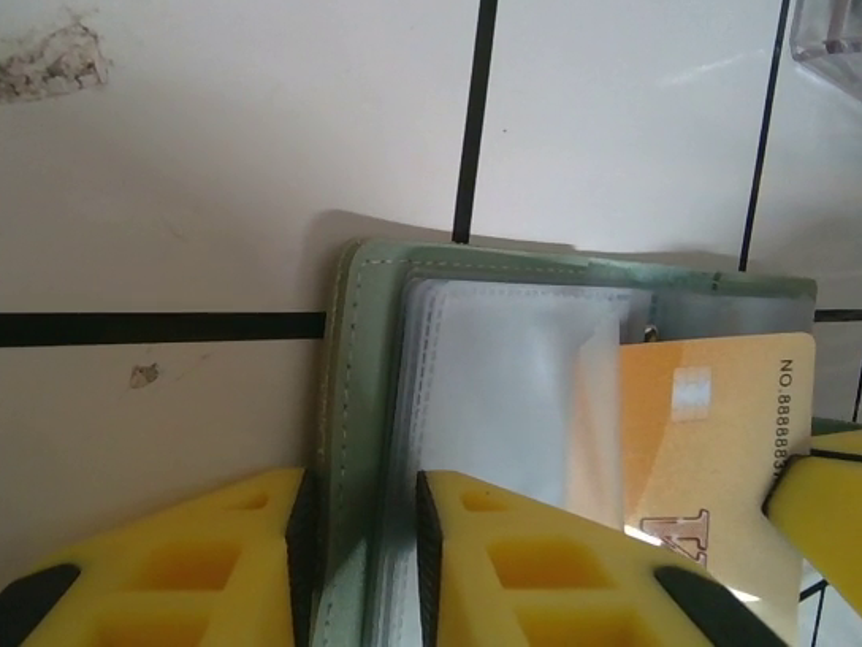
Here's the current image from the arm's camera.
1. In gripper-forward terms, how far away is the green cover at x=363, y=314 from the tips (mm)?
8
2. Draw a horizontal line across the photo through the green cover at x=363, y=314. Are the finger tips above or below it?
below
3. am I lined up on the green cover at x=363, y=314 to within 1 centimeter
no
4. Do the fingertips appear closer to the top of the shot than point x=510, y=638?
yes
